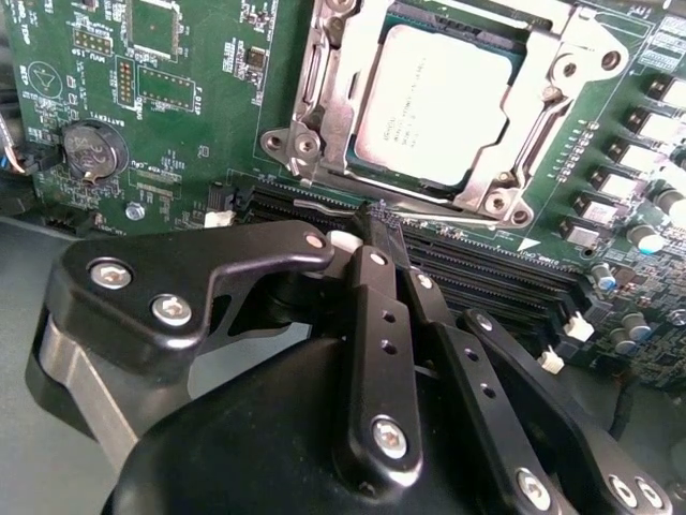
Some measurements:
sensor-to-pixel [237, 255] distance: 9.2 cm
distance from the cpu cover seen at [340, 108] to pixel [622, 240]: 11.6 cm
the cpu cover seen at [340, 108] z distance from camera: 13.6 cm
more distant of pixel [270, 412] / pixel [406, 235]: pixel [406, 235]
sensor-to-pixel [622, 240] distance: 15.8 cm
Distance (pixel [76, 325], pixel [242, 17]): 10.7 cm
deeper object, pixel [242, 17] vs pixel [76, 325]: pixel [242, 17]
